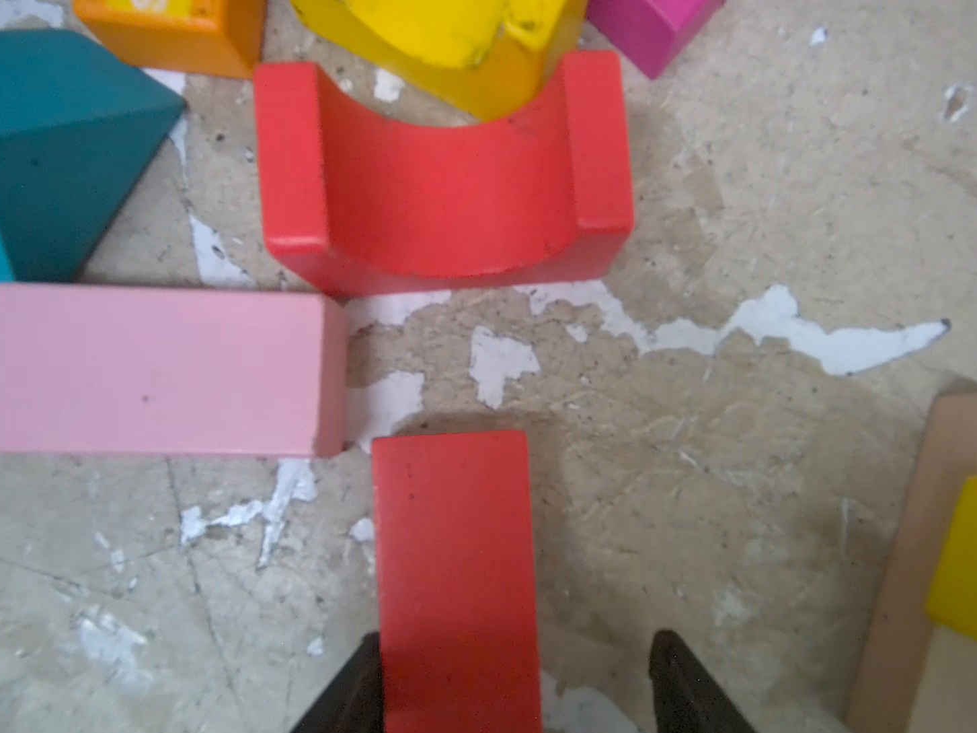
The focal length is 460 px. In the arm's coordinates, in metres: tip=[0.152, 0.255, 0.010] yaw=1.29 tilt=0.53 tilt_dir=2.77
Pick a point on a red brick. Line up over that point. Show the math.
Red brick: at (460, 601)
Going straight down, the gripper lands at: (515, 661)
Gap right in the picture ~ -0.010 m
Gap up in the picture ~ 0.015 m
Picture right, in the arm's axes = (cos(yaw), sin(yaw)) = (cos(1.29), sin(1.29)) = (0.277, 0.961)
Picture up, in the arm's axes = (-sin(yaw), cos(yaw)) = (-0.961, 0.277)
Move = gap right * picture right + gap up * picture up = -0.010 * (0.277, 0.961) + 0.015 * (-0.961, 0.277) = (-0.017, -0.005) m
New position = tip + move = (0.152, 0.255) + (-0.017, -0.005) = (0.135, 0.250) m
Distance to move = sqrt((-0.017)**2 + (-0.005)**2) = 0.018 m
Lined up to begin with (within 0.02 m)? 0.018 < 0.02, so yes
